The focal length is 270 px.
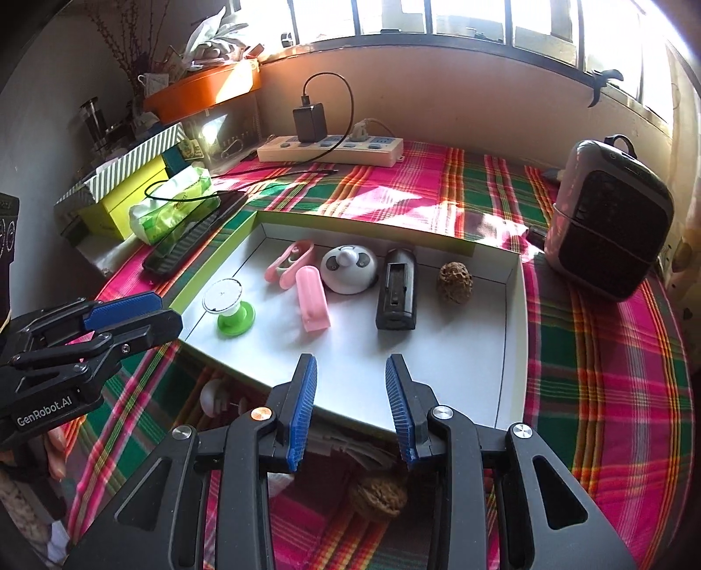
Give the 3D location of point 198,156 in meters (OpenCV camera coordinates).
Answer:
(-0.323, -0.297, 0.463)

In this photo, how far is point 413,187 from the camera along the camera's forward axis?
1.034ft

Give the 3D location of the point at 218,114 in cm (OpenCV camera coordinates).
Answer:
(-26.1, -36.1, 40.7)

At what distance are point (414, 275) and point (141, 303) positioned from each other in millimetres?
192

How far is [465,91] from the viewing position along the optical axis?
0.338 meters

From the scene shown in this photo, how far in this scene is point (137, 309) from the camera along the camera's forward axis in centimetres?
13.8

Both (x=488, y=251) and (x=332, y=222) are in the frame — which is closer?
(x=488, y=251)

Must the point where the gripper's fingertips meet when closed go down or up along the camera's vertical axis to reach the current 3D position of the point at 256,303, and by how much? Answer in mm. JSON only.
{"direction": "up", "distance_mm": 29}

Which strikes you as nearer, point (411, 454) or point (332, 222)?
point (411, 454)

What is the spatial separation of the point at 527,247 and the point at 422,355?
166 mm

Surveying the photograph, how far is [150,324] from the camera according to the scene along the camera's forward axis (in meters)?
0.116

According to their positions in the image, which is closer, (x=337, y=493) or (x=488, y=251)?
(x=337, y=493)

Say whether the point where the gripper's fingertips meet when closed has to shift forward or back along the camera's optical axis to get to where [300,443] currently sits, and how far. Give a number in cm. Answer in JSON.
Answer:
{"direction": "back", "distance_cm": 5.3}

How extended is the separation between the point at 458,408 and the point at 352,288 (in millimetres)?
115

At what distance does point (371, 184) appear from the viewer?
324 millimetres

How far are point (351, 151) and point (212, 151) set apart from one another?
31.0 centimetres

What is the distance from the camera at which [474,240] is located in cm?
24.1

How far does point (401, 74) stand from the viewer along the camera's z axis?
1.192ft

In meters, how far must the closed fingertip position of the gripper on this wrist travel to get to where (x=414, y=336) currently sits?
0.068

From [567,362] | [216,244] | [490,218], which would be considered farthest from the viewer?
[216,244]

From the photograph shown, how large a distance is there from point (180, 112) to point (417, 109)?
455 millimetres

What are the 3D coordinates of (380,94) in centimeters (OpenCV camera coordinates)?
(6.0, -37.9, 40.9)

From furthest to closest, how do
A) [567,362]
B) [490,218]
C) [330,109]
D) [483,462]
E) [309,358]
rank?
[330,109] → [490,218] → [567,362] → [309,358] → [483,462]

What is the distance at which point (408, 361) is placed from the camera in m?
0.170

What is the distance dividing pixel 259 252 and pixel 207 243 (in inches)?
3.38

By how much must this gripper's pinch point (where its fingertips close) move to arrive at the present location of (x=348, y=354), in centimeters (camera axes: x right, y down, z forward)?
(-0.1, 0.4, 4.8)

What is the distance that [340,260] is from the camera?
20.5cm
